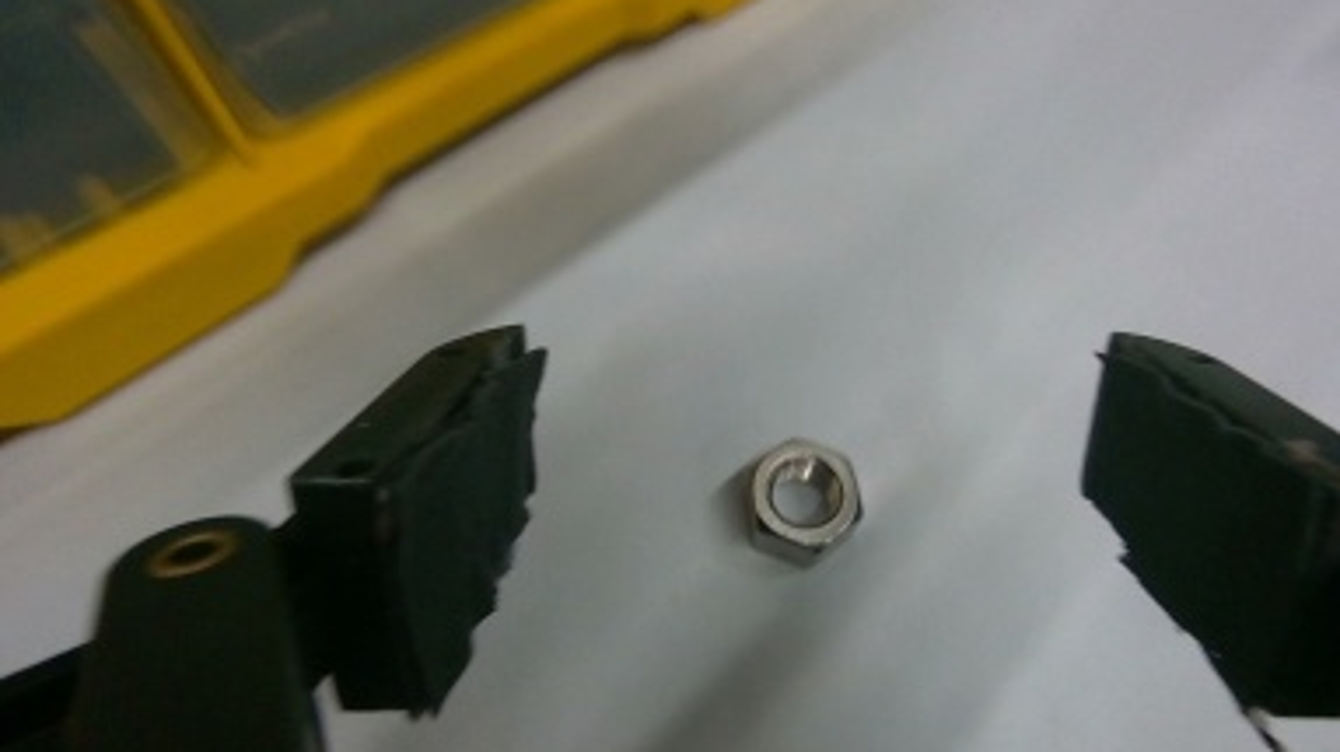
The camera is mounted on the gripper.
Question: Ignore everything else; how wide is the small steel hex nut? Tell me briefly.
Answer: Somewhere near 2.4cm.

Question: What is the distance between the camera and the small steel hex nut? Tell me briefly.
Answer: Its depth is about 15.1cm.

